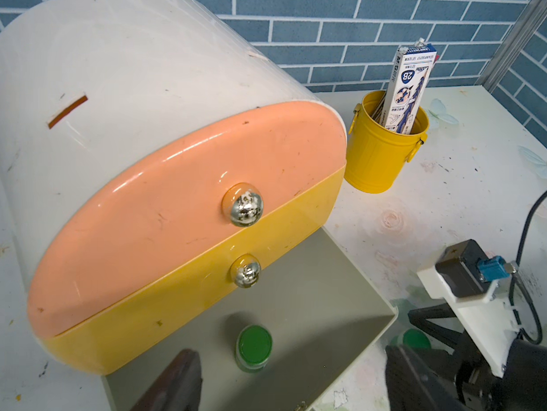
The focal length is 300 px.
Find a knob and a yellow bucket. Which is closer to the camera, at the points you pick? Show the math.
Knob: pixel (243, 200), depth ≈ 16.2 cm
Yellow bucket: pixel (379, 152), depth ≈ 42.4 cm
Compare the depths: 16.2 < 42.4
Closer to the camera: knob
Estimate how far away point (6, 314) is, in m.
0.30
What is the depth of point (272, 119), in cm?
15.8
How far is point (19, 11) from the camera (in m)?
0.40
